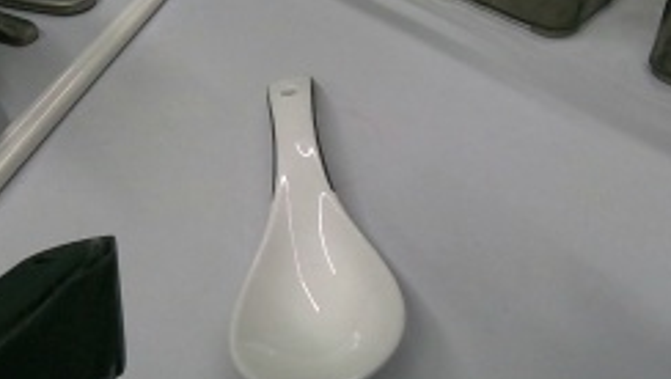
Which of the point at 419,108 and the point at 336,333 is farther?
the point at 419,108

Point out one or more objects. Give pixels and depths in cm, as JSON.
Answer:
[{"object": "white spoon", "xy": [314, 295], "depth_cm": 16.5}]

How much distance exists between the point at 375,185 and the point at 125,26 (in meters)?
0.16

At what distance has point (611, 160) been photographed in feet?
0.59

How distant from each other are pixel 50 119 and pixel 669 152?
221mm

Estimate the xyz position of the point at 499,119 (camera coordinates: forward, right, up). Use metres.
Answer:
(0.201, 0.055, 0.023)

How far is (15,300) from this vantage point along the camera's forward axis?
0.06 m

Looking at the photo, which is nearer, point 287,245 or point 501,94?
point 287,245

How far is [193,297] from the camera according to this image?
170mm

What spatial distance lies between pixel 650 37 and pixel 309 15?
134 millimetres

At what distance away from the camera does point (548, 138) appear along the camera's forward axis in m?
0.19

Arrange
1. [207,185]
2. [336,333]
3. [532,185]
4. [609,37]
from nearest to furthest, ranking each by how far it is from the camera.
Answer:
[336,333], [532,185], [207,185], [609,37]

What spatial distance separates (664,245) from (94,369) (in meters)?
0.15

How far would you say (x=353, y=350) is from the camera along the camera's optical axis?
5.97 inches

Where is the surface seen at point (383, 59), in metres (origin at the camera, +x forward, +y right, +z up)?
(0.231, 0.019, 0.050)

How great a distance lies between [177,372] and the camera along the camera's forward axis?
155 millimetres

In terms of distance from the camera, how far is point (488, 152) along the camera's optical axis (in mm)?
191

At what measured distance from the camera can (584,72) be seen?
20.9cm
